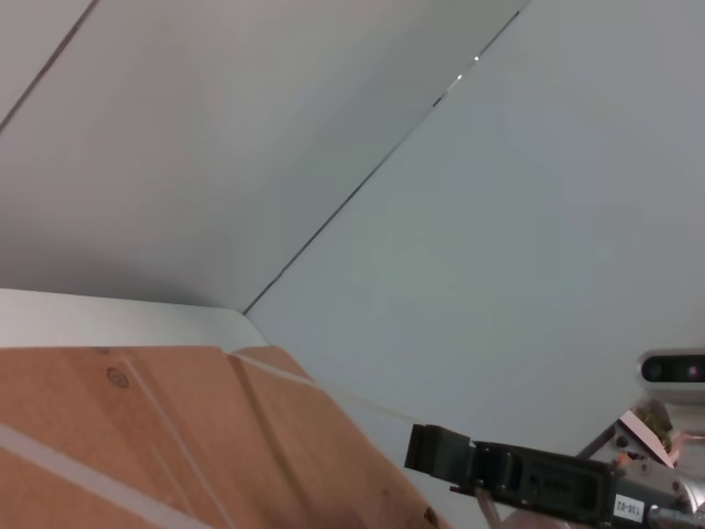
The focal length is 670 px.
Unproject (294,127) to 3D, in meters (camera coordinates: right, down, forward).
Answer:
(-0.052, -0.146, 0.697)

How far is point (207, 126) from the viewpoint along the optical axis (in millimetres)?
638

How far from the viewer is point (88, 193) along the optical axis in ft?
2.03

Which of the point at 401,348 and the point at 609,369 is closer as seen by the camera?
the point at 609,369

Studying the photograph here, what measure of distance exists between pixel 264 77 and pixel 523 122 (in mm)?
286

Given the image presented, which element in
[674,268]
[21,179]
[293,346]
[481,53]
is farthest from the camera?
[293,346]

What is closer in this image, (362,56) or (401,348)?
(362,56)

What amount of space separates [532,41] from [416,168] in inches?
7.15

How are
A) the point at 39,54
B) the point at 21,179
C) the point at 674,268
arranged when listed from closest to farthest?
the point at 39,54 < the point at 21,179 < the point at 674,268

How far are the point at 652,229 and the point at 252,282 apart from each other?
45.9cm

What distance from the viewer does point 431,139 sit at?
774 mm

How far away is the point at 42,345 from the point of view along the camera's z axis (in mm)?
548

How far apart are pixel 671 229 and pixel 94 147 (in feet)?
1.79

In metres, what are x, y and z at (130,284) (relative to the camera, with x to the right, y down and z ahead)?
(-0.234, 0.019, 0.734)

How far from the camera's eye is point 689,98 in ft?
2.17

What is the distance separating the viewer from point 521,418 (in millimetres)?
713

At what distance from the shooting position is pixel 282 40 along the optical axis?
616 millimetres

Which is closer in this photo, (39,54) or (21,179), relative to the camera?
(39,54)

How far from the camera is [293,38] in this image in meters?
0.62

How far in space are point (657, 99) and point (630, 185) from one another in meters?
0.09

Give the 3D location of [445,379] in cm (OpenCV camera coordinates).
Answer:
(11.2, 12.6, 75.3)

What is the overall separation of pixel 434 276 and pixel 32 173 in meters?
0.42

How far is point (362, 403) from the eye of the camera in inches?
31.29
